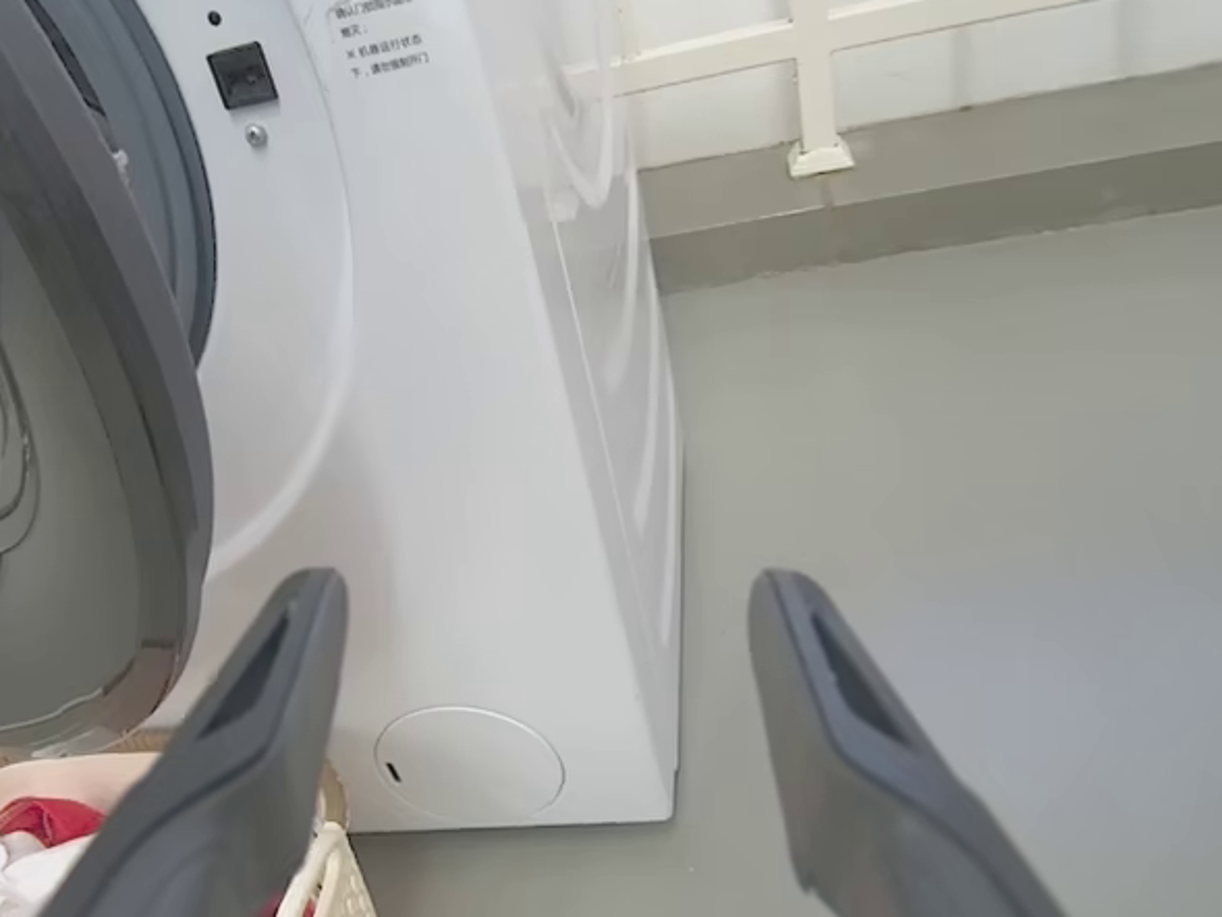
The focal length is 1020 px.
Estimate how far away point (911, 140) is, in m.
1.16
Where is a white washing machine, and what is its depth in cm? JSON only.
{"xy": [478, 374], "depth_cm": 41.1}
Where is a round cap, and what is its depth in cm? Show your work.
Location: (467, 760)
Endpoints: (381, 769), (561, 762)
Apparent size = √((561 - 381)² + (769 - 762)²) = 180 px
True size ≈ 10.3 cm
Distance from the camera = focal length · true size / apparent size = 1020 · 10.3 / 180 = 58.4 cm
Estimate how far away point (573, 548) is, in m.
0.46
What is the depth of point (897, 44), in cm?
116.0
